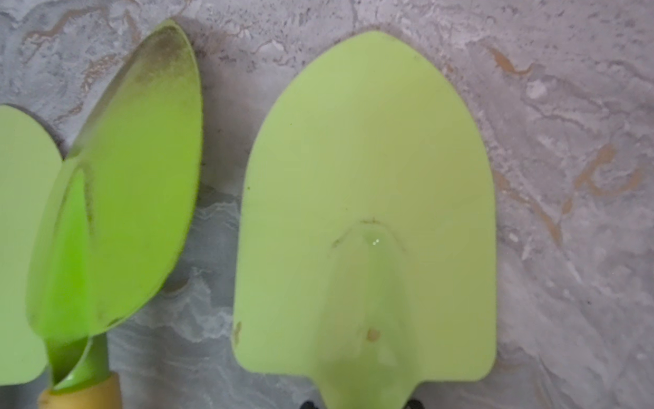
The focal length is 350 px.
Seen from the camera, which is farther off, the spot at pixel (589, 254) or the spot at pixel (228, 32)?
The spot at pixel (228, 32)

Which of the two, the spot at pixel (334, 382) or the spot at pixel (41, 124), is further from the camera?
The spot at pixel (41, 124)

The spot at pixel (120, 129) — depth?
Approximately 4.3 inches

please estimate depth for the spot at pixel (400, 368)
Approximately 3.3 inches

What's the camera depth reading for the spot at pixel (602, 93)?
Approximately 3.8 inches

